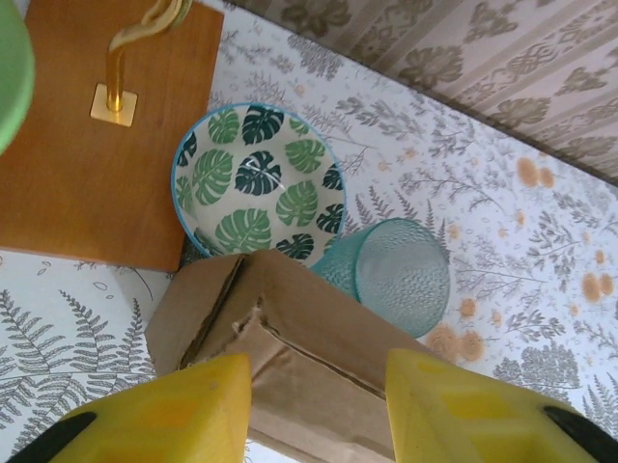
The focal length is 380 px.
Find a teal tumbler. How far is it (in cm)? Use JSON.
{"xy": [401, 275], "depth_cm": 23.7}
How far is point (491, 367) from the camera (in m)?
0.393
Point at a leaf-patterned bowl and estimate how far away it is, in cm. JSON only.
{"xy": [262, 184], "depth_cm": 29.8}
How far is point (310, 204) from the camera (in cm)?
29.4
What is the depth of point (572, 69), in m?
0.379
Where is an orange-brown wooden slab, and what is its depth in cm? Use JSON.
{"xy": [88, 184], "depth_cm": 23.7}
